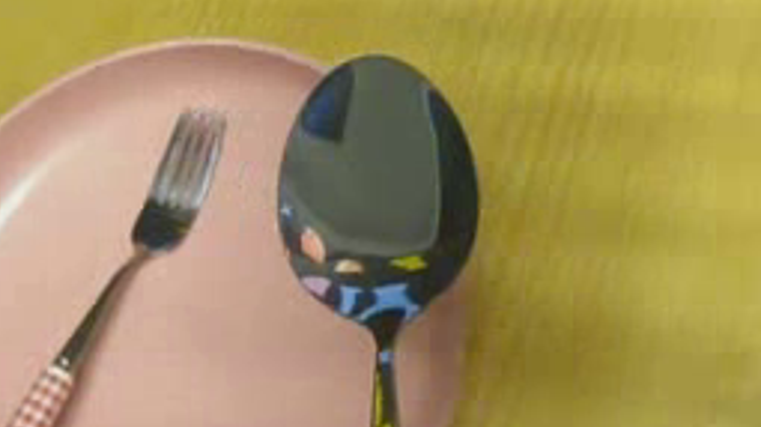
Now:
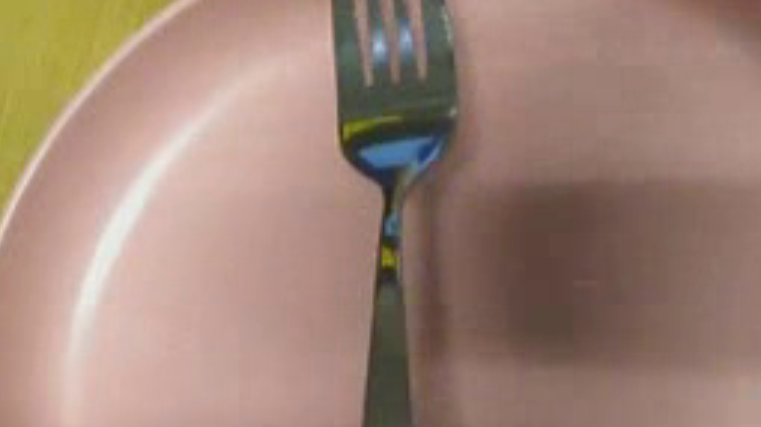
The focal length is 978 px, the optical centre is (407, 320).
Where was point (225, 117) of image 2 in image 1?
[77, 157]
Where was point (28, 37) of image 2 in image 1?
out of view
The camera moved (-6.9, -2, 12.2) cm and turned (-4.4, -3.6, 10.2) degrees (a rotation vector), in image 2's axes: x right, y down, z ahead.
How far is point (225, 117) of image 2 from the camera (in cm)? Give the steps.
In image 1: (77, 157)
Lens distortion: too large to triangulate
Depth ≈ 21.1 cm
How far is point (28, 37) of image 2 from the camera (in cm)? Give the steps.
In image 1: out of view, so can't triangulate
Depth ≈ 24.8 cm
